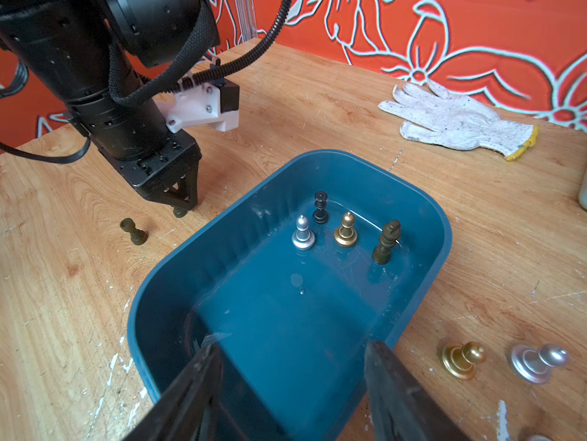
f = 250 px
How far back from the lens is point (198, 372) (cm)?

7.7

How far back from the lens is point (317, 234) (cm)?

28.5

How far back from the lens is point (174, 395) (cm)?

6.9

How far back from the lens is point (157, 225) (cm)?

31.4

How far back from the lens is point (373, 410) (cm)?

9.1

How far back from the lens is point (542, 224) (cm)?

27.3

